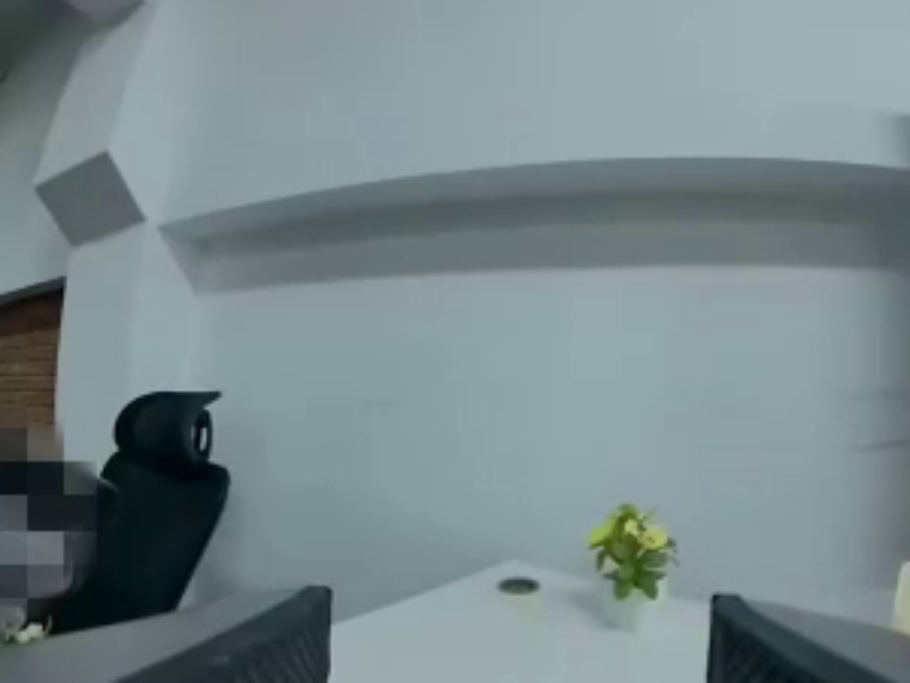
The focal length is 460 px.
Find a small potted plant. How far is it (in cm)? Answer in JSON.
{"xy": [629, 547], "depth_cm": 53.2}
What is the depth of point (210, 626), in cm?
6.2
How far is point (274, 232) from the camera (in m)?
1.045
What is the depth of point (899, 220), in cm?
80.6
